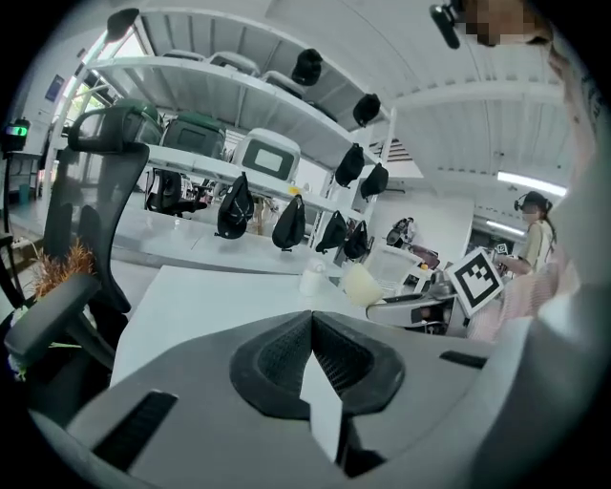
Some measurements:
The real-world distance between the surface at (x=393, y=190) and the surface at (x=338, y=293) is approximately 453 centimeters.
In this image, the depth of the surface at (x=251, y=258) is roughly 68 centimeters.
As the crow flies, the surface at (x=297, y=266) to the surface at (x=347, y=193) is 86 centimeters.
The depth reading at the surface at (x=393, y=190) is 387 centimeters.
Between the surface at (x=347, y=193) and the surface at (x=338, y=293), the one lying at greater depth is the surface at (x=347, y=193).
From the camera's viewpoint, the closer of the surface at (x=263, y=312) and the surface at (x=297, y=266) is the surface at (x=263, y=312).
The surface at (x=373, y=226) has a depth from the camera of 423 centimeters.
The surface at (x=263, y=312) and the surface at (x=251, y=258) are 40 centimeters apart.
